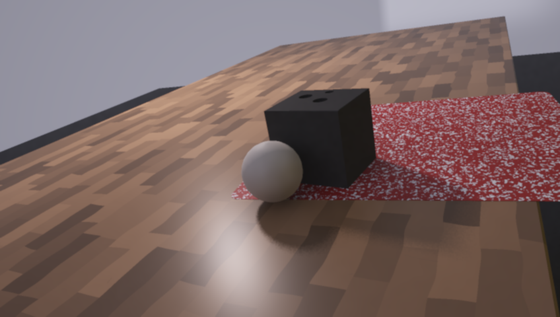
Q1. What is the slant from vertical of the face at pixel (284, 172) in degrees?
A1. 14

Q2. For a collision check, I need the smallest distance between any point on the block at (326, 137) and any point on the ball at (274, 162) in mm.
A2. 5

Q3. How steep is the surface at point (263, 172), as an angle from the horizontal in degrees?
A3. 65

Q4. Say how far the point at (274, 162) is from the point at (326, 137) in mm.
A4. 56

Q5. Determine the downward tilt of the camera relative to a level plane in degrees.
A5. 21

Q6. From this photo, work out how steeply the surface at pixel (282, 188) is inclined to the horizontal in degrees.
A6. 76

